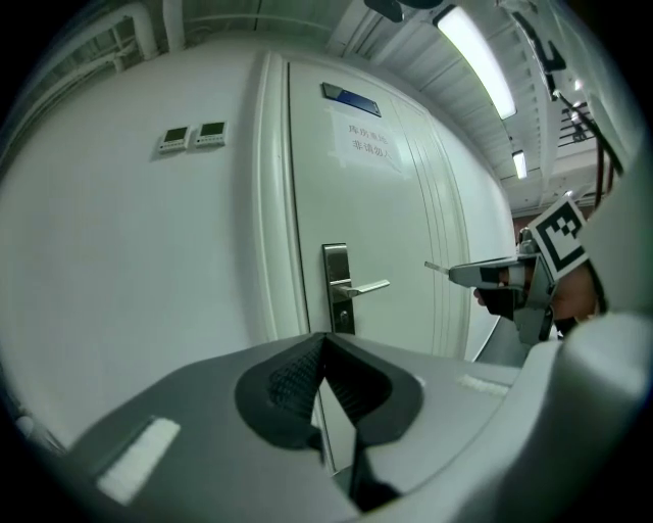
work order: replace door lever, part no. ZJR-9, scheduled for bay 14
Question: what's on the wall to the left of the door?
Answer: two small white boxes with dark screens are next to each other on the wall.

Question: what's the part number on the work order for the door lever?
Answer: the part number is ZJR-9.

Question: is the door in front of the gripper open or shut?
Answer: the door is shut.

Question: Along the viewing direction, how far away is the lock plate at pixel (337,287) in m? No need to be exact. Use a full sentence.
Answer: From the lens, the lock plate at pixel (337,287) is about 0.39 metres away.

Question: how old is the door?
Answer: i can't tell how old the door is from a photo.

